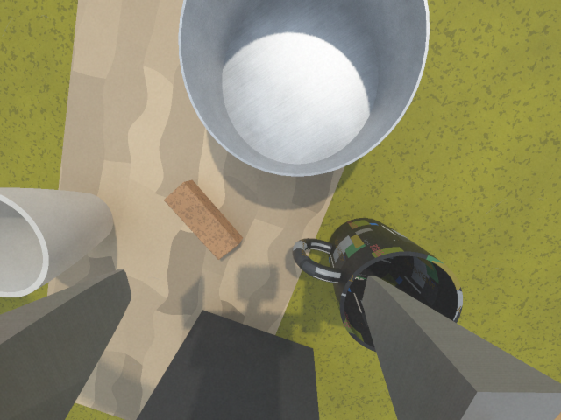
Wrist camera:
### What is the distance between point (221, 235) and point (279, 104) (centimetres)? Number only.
12.6

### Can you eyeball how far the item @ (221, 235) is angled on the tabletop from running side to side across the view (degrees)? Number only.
51

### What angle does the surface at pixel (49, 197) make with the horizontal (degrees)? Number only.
80

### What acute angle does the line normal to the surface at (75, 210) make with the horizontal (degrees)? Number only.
11

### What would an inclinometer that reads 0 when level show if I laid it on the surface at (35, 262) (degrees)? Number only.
79

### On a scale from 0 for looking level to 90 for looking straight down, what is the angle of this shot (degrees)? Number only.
76

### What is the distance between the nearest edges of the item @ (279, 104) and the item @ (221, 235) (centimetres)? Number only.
6.0

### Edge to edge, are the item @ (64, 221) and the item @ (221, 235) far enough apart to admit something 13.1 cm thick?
nope

